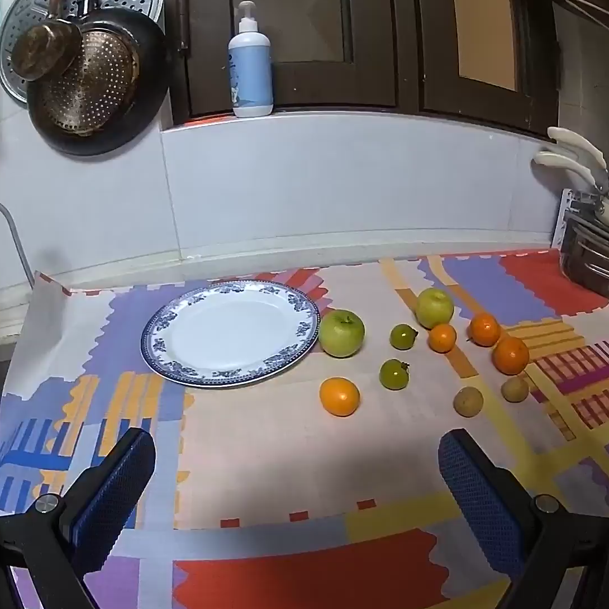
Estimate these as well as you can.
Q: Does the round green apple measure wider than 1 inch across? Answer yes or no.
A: yes
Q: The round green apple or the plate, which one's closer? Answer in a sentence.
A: Between the plate and the round green apple, the one more in the foreground is the round green apple.
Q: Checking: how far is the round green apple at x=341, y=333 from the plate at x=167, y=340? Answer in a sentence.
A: A straight line from the round green apple to the plate would be 8.3 inches long.
